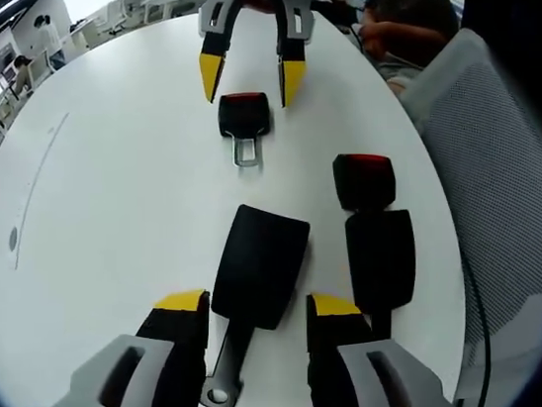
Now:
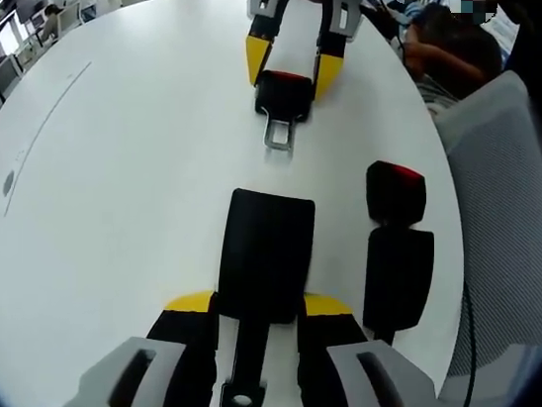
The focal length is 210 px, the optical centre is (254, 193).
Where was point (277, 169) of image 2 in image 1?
[250, 184]
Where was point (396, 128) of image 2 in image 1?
[361, 117]
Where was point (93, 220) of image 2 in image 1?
[98, 256]
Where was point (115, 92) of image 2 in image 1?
[96, 137]
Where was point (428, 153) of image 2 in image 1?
[398, 132]
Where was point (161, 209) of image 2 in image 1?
[155, 236]
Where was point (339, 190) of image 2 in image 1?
[311, 189]
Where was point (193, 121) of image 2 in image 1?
[170, 152]
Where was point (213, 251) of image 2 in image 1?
[205, 265]
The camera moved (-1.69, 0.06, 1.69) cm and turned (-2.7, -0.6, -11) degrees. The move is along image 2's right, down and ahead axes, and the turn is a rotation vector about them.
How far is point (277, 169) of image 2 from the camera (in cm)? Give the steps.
In image 1: (250, 184)
Lens distortion: small
Without the rotation = (250, 184) rotated by (2.7, 0.6, 11) degrees = (255, 174)
Shift in x = 255 − 277 = -22 px
Pixels from centre = 255 − 254 = 1 px
Depth = (focal length × move right − pixels from centre × move ahead) ÷ shift = (210 × (-1.69) − 1 × 1.69) ÷ (-22) = (-354.9 − 1.69) ÷ (-22) = -356.59 ÷ (-22) = 16.2 cm
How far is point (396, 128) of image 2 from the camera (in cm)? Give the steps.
In image 1: (361, 117)
Lens distortion: too large to triangulate
Estimated depth ≈ 19.5 cm
